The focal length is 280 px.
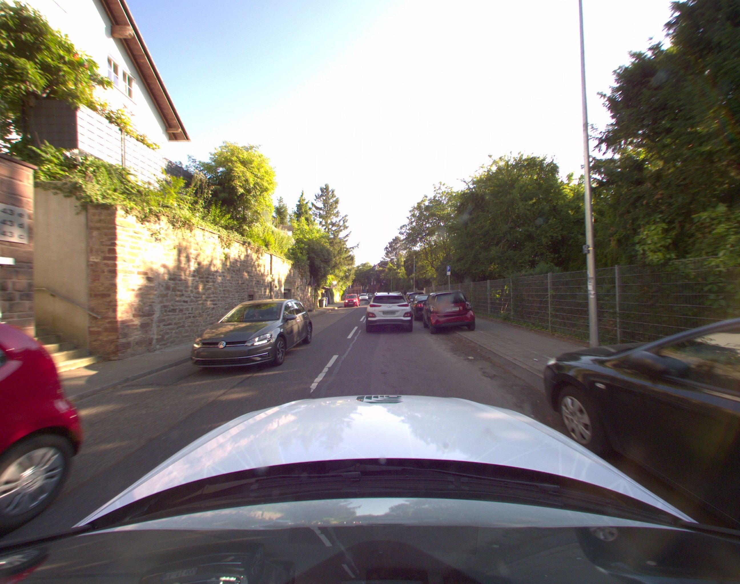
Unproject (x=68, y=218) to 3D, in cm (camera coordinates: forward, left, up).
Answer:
(660, 729, 171)

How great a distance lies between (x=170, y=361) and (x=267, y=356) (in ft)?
9.05

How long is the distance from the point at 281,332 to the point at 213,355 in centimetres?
133

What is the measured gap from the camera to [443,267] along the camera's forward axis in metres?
24.6

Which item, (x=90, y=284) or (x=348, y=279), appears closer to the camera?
(x=90, y=284)

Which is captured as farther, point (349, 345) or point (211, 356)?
point (349, 345)

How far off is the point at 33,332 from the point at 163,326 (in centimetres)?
685

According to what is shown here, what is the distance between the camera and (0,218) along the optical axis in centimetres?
463

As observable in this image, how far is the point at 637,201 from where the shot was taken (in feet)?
18.5

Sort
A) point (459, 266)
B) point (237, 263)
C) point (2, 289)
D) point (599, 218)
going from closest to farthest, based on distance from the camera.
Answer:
point (2, 289) < point (599, 218) < point (237, 263) < point (459, 266)

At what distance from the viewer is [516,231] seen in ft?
45.5

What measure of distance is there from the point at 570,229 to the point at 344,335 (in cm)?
1307

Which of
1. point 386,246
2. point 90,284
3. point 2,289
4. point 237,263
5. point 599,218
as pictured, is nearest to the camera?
point 2,289

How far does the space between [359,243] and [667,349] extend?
51.2m

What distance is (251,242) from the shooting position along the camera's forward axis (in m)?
13.9

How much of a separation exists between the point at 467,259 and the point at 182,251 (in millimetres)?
15327

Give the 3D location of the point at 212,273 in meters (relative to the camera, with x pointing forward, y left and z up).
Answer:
(10.07, 5.92, 0.62)

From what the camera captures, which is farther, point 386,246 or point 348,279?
point 386,246

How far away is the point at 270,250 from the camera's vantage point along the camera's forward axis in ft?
54.3

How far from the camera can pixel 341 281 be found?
4946 cm

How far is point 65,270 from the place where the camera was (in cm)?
657

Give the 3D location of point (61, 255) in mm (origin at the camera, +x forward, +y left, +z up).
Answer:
(6566, 7443, 822)

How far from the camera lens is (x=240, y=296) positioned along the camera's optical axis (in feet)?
39.8
